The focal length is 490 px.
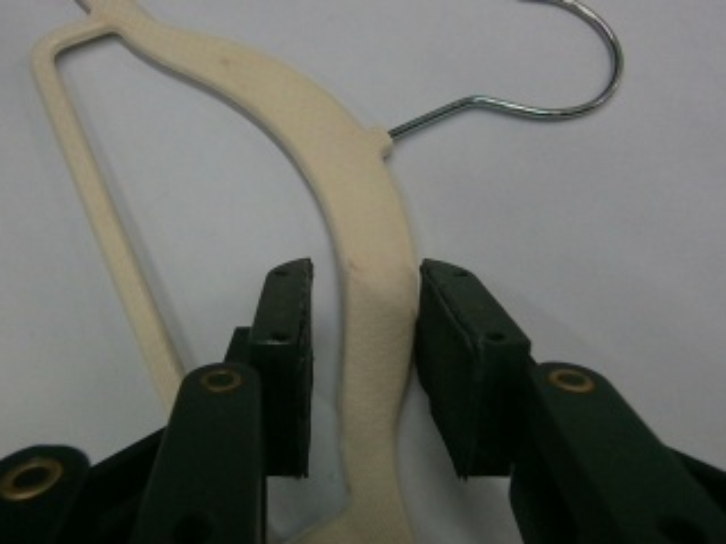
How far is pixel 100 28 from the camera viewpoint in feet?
0.448

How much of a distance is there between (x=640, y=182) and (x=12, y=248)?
0.515ft

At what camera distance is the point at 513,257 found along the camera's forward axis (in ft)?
0.391

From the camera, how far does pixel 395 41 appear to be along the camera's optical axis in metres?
0.144

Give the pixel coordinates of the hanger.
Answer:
(368, 239)

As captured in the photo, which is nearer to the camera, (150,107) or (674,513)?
(674,513)

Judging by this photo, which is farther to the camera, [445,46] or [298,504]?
[445,46]

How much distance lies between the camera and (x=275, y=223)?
12.0 cm

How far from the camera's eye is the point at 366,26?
5.73 inches

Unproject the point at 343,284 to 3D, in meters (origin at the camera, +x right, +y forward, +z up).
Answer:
(-0.004, 0.098, -0.002)

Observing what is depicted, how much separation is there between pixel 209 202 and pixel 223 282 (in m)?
0.022

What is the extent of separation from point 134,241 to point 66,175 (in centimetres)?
2.9

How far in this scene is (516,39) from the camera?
0.146 m

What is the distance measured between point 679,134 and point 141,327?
14.3 centimetres

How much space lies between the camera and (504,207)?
4.89 inches

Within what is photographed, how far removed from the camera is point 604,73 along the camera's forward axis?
142mm

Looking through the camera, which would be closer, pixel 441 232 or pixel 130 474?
pixel 130 474

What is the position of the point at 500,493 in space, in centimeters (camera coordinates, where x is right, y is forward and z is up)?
(2.4, 8.8, -3.9)
